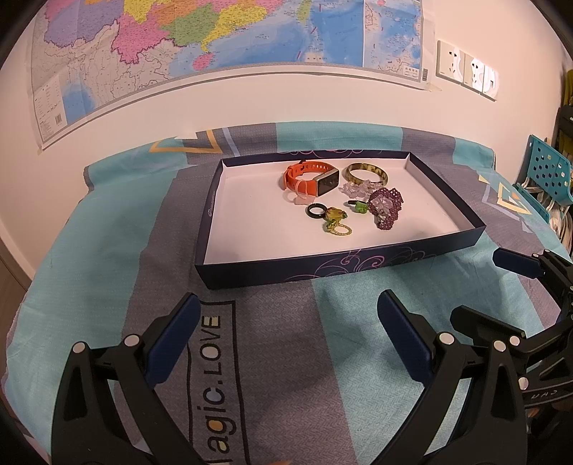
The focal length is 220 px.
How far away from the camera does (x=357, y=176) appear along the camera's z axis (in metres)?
0.297

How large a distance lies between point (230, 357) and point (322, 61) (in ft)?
1.385

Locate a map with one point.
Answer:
[215, 43]

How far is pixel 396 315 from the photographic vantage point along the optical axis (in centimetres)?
8.3

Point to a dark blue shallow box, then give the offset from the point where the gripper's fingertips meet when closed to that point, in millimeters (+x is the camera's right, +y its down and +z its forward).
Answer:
[322,267], offset (27, -7, 37)

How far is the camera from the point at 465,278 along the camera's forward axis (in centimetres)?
16.6

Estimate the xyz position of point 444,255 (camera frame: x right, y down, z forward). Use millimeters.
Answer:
(164, 26, 188)

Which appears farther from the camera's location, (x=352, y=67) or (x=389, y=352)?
(x=352, y=67)

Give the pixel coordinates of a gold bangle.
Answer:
(365, 172)

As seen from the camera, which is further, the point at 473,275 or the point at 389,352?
the point at 473,275

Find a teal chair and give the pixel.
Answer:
(548, 172)

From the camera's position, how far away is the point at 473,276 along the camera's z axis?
165 mm

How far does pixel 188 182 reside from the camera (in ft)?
0.965

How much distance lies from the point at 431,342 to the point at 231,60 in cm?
41.4

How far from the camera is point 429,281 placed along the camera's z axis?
0.169 meters

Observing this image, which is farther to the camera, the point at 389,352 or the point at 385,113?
the point at 385,113

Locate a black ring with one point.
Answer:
[316,210]

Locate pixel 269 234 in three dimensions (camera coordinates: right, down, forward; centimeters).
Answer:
(-1.9, 0.3, 21.6)

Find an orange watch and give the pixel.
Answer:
(312, 177)

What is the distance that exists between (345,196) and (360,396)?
217mm

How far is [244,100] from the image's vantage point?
1.076 ft

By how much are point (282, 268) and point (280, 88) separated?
1.034 feet

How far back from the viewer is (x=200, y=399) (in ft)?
0.342
